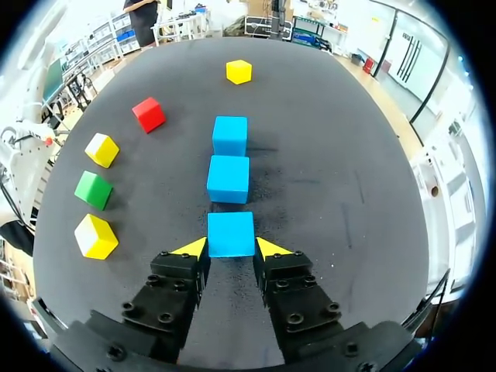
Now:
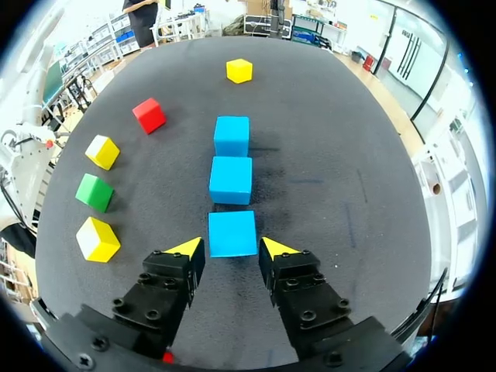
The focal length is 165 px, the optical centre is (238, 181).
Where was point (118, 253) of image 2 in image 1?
[115, 250]
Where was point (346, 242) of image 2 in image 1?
[342, 243]
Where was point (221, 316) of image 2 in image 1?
[217, 314]
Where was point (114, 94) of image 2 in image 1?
[114, 92]
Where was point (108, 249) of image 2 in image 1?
[106, 246]
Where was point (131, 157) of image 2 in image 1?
[130, 155]
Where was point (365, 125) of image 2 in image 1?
[363, 126]
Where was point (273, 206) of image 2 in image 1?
[270, 205]
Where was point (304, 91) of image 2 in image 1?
[303, 92]
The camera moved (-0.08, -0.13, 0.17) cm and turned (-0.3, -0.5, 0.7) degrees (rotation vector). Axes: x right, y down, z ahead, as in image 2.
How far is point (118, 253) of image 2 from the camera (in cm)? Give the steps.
In image 1: (115, 250)
Lens distortion: too large to triangulate
Depth ≈ 11.4 cm
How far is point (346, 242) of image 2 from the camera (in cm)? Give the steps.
In image 1: (342, 243)
Lens distortion: too large to triangulate
Depth ≈ 11.6 cm
